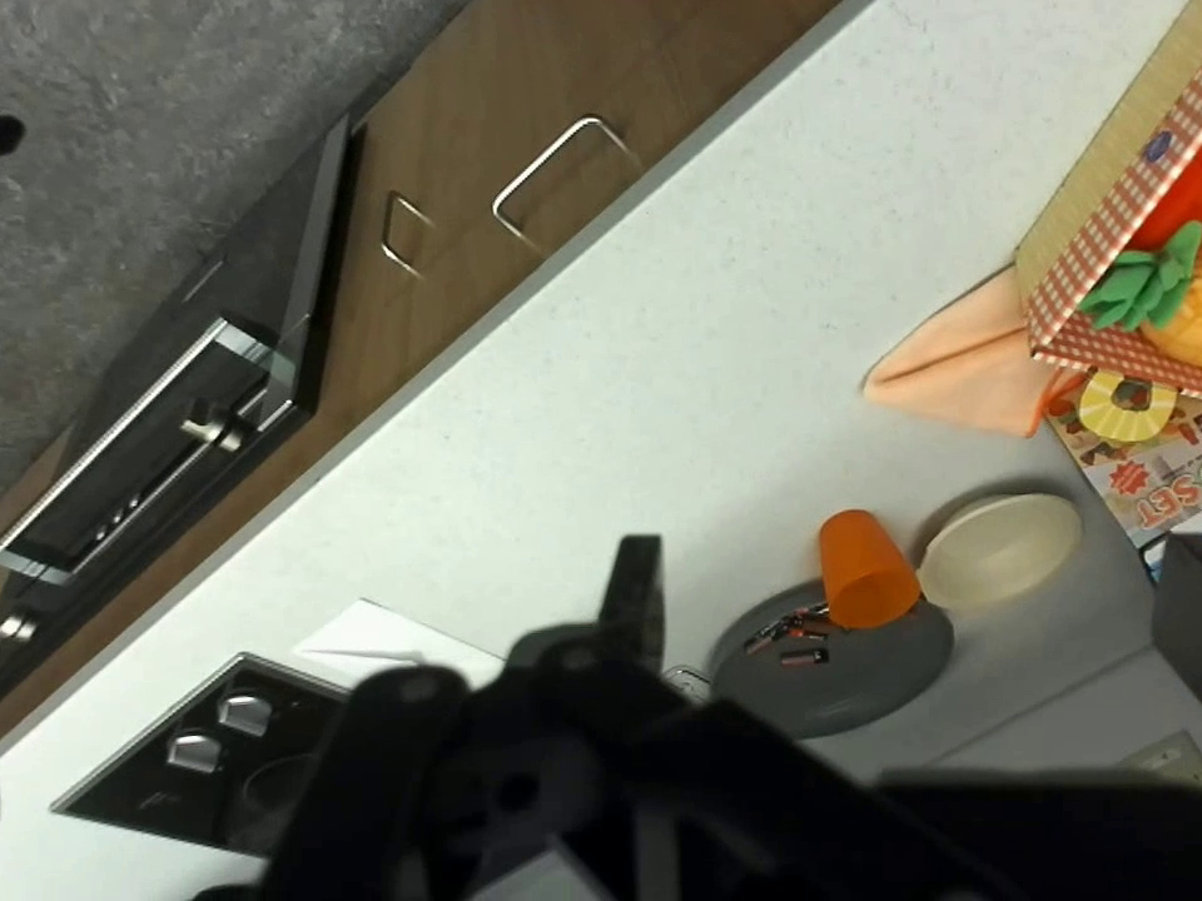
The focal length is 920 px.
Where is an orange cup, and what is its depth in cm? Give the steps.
Location: (860, 563)
Opposite edges: (853, 510), (881, 626)
Size in pixels = sqrt((881 - 853)**2 + (626 - 510)**2) = 119 px
Actual size ~ 10.7 cm
Depth = focal length * actual size / size in pixels = 920 * 10.7 / 119 = 82.7 cm
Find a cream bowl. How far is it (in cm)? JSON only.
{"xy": [1004, 549], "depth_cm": 85.9}
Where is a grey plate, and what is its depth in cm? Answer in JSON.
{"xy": [834, 688], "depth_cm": 94.5}
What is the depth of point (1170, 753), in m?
0.80
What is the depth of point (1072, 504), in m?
0.83
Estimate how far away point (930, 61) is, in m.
0.56
